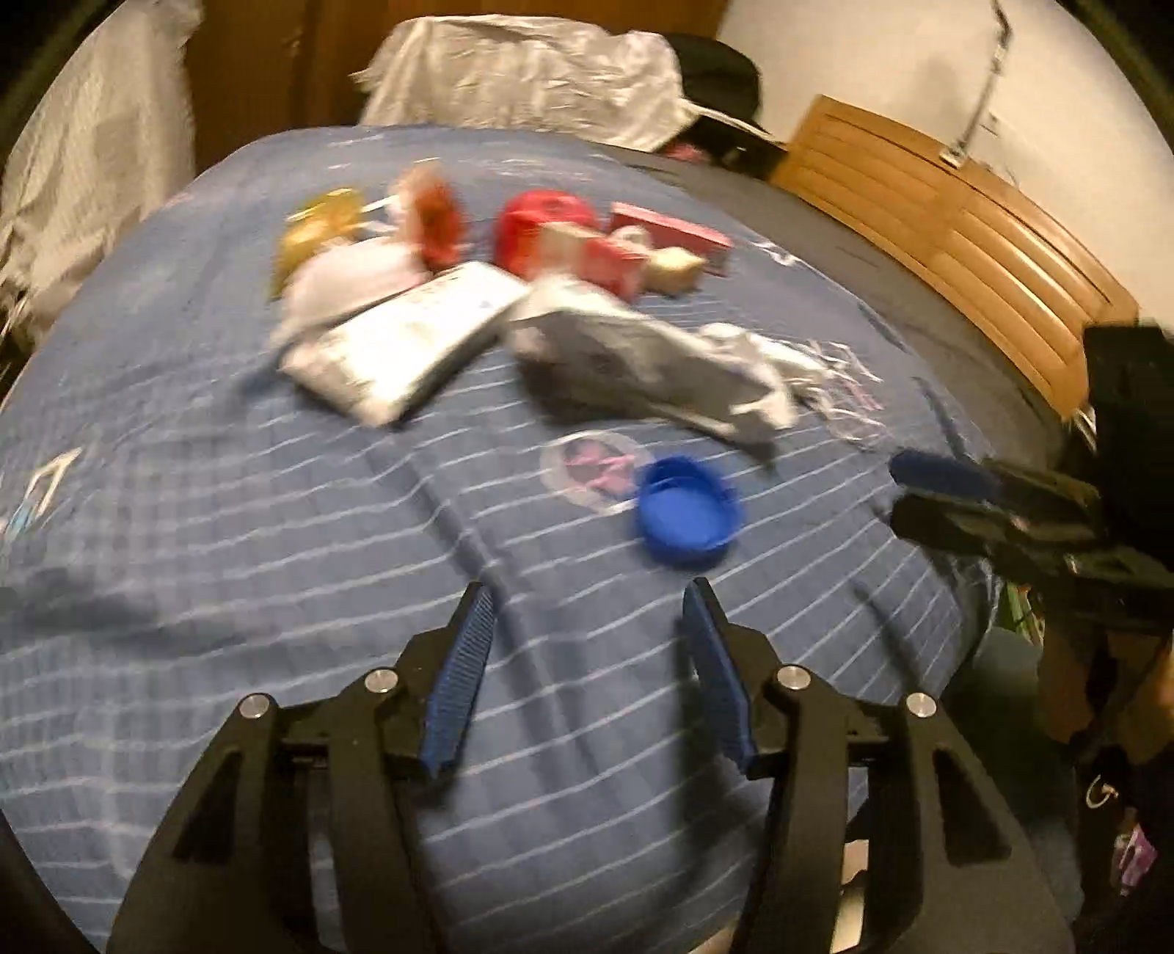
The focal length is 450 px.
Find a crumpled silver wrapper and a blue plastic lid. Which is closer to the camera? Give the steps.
Crumpled silver wrapper: at (646, 360), depth ≈ 19.1 cm
Blue plastic lid: at (687, 511), depth ≈ 16.6 cm
Comparison: 16.6 < 19.1
Closer: blue plastic lid
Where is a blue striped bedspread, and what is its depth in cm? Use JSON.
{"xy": [221, 529], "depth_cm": 11.2}
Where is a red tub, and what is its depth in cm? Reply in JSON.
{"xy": [540, 221], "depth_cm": 24.7}
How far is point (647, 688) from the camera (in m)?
0.120
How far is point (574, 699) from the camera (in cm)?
11.2
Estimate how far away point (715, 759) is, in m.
0.109
